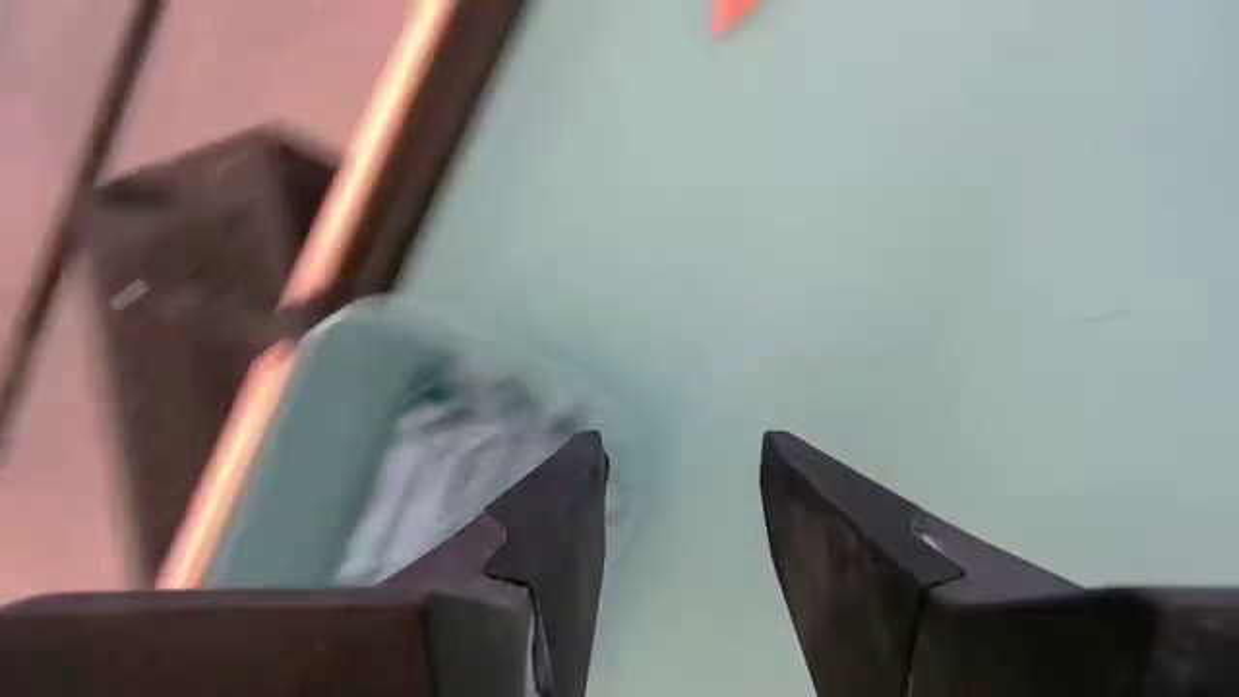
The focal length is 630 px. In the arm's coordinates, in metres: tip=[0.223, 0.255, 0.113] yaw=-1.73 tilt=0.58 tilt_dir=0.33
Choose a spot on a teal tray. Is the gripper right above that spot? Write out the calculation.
Teal tray: pixel (312, 446)
Spot straight below the gripper: (741, 461)
Offset right in the image ~ -0.125 m
Offset up in the image ~ 0.005 m
Image right, in the arm's axes = (cos(yaw), sin(yaw)) = (cos(-1.73), sin(-1.73)) = (-0.159, -0.987)
Image up, in the arm's axes = (-sin(yaw), cos(yaw)) = (0.987, -0.159)
Move = offset right * image right + offset up * image up = -0.125 * (-0.159, -0.987) + 0.005 * (0.987, -0.159) = (0.025, 0.123) m
Target = tip + move = (0.223, 0.255) + (0.025, 0.123) = (0.248, 0.378) m
Length of the move = sqrt(0.025**2 + 0.123**2) = 0.126 m
Lined up (within 0.02 m)? 0.126 >= 0.02, so no
